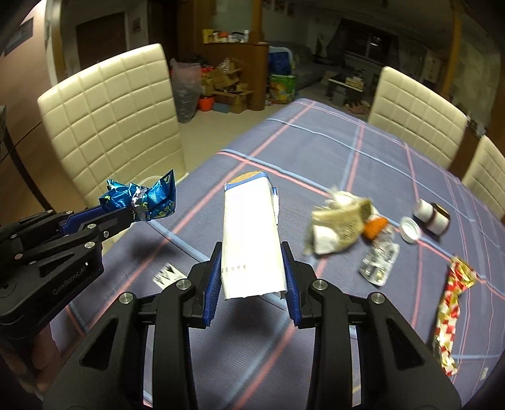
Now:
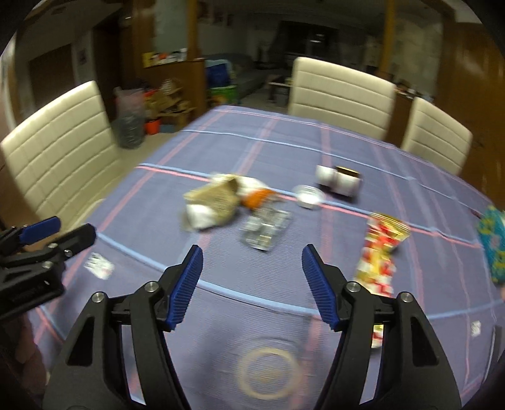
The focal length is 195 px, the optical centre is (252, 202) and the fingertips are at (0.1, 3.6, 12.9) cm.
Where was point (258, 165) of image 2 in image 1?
[359, 180]
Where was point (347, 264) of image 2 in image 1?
[431, 304]
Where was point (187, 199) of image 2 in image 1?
[315, 218]
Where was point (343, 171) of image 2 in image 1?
[439, 210]
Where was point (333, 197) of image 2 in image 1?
[425, 233]
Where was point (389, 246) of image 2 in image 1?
[459, 291]
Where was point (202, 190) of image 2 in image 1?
[332, 211]
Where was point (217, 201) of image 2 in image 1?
[347, 227]
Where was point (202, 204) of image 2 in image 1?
[328, 226]
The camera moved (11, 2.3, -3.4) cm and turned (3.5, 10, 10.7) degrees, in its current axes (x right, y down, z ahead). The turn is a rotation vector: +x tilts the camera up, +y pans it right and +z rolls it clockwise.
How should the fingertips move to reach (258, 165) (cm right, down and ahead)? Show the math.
Same point in image 1: (359, 180)
Lens distortion: too large to triangulate
Estimated depth ≈ 34.6 cm
Right of the camera = (x - centre x) · depth / focal length = (258 - 252) · 34.6 / 195 = 1.1 cm
Down from the camera = (y - centre y) · depth / focal length = (165 - 202) · 34.6 / 195 = -6.6 cm
From the fingertips = (right, down, depth) - fingertips = (1.1, -6.6, 34.6) - (0.1, 3.6, 12.9) = (1.0, -10.2, 21.7) cm
If I closed now, would that point be between the fingertips? no
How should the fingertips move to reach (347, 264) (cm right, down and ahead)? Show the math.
Same point in image 1: (431, 304)
Lens distortion: too large to triangulate
Estimated depth ≈ 21.0 cm
Right of the camera ≈ 11.7 cm
Down from the camera ≈ 7.6 cm
From the fingertips = (right, down, depth) - fingertips = (11.7, 7.6, 21.0) - (0.1, 3.6, 12.9) = (11.6, 4.0, 8.1) cm
If I closed now, would that point be between the fingertips? no
